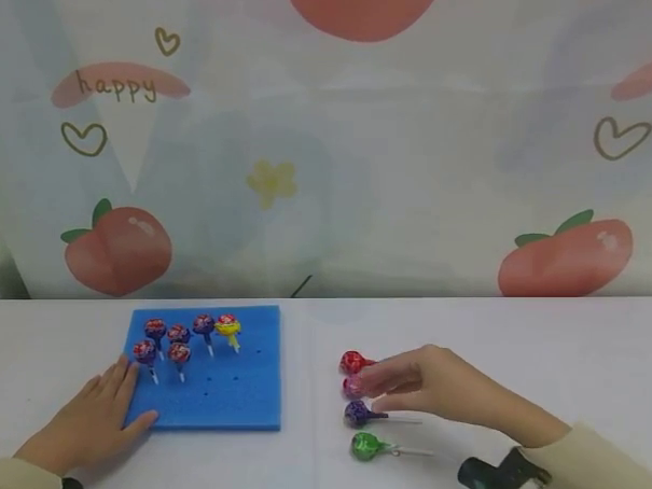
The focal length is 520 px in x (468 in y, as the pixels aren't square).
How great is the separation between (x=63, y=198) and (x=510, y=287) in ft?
1.986

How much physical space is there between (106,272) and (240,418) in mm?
334

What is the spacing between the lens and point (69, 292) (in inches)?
28.38

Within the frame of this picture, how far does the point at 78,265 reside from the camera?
687mm

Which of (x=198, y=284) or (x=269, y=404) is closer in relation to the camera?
(x=269, y=404)

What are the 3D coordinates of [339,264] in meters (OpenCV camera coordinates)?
(0.017, 0.031, 0.725)

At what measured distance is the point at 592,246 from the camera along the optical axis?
2.329 feet

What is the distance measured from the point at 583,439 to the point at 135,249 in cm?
57.8

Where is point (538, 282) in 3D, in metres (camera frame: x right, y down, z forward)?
(0.274, 0.058, 0.735)

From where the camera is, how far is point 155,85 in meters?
0.583

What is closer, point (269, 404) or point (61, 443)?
point (61, 443)

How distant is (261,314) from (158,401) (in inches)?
7.25

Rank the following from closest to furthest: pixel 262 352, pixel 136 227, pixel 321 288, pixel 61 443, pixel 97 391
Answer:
pixel 61 443
pixel 97 391
pixel 262 352
pixel 136 227
pixel 321 288

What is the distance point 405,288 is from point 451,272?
0.067 meters

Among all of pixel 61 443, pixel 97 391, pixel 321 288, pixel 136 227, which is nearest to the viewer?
pixel 61 443

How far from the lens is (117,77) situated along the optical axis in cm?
57.8

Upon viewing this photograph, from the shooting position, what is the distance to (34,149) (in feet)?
1.991

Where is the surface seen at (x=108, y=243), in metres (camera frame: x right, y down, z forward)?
(-0.303, -0.003, 0.696)

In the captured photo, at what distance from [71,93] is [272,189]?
10.43 inches

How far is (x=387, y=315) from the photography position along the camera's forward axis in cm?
67.8

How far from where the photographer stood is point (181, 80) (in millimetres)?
576

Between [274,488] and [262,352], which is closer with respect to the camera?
[274,488]

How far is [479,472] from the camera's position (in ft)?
1.388
